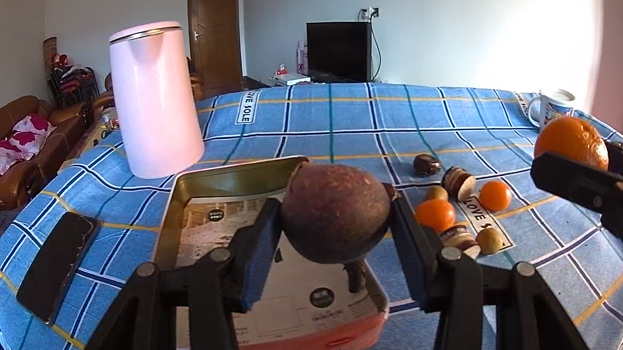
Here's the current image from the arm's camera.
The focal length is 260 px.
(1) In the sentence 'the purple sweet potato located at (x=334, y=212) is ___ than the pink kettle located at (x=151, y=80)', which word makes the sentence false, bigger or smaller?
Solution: bigger
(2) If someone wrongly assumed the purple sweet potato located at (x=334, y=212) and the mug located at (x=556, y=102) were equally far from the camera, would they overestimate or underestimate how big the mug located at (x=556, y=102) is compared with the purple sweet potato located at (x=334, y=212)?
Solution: underestimate
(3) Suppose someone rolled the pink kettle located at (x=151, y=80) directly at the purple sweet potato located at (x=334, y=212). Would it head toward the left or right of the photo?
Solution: right
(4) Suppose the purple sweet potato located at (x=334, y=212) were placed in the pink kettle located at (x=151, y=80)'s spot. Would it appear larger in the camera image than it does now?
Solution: no
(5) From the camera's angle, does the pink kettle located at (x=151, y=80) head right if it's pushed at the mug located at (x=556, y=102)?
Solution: yes
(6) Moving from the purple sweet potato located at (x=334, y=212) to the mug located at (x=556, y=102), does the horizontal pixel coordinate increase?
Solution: yes
